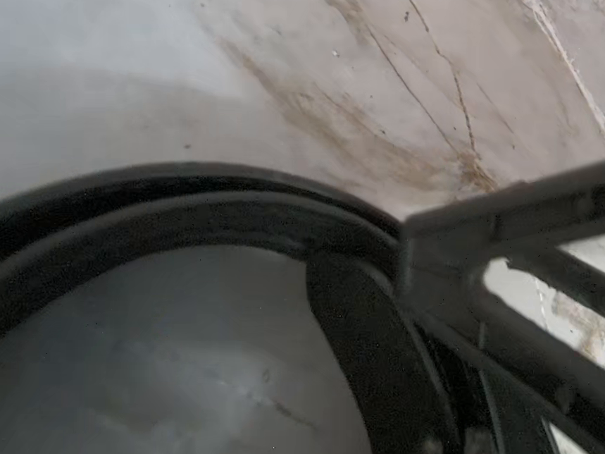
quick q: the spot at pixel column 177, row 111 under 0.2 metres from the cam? Yes
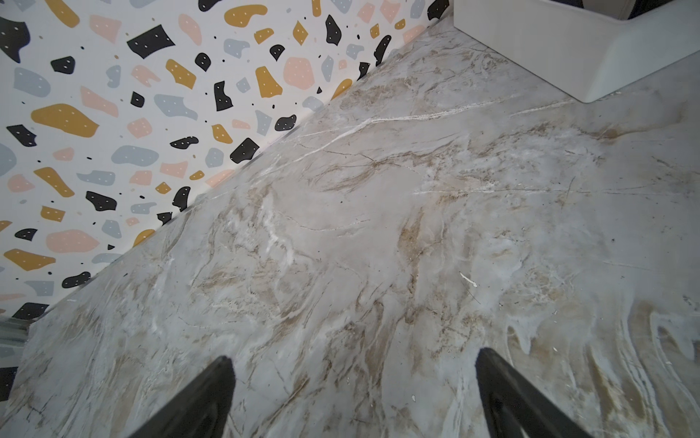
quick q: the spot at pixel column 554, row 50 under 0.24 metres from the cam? No
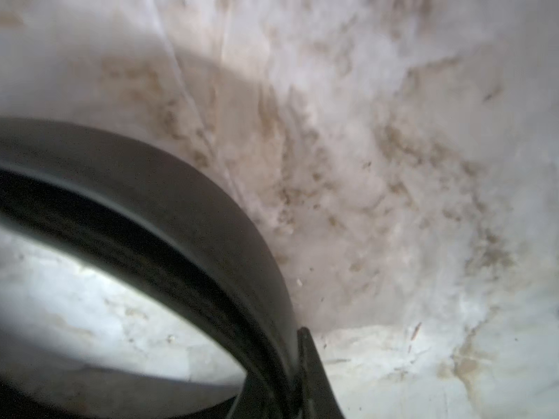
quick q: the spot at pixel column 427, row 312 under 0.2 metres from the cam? Yes
